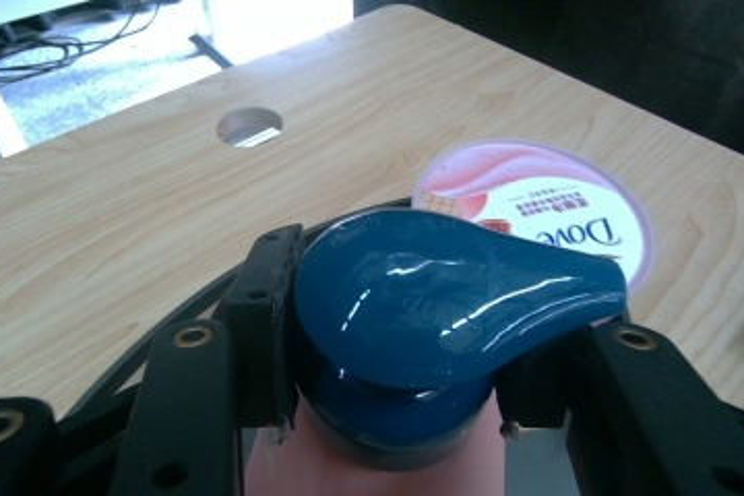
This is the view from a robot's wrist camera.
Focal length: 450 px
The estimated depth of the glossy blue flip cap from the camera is 76 mm.
